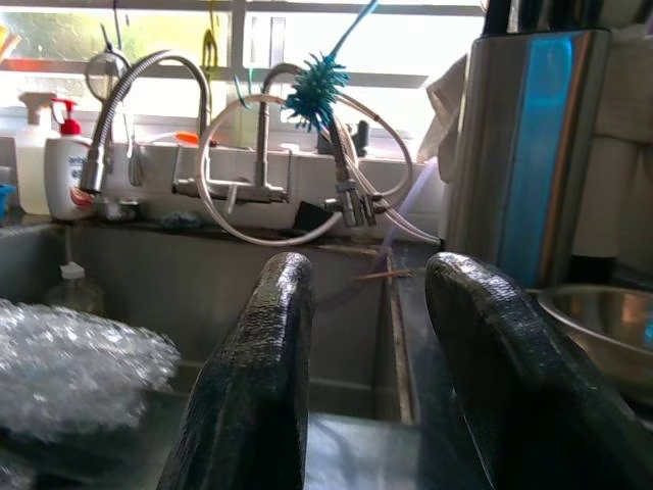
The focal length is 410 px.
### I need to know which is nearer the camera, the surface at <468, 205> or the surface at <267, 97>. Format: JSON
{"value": "surface at <468, 205>"}

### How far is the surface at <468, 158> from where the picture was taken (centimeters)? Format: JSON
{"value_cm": 37.6}

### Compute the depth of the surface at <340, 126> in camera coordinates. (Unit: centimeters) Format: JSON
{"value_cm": 46.9}

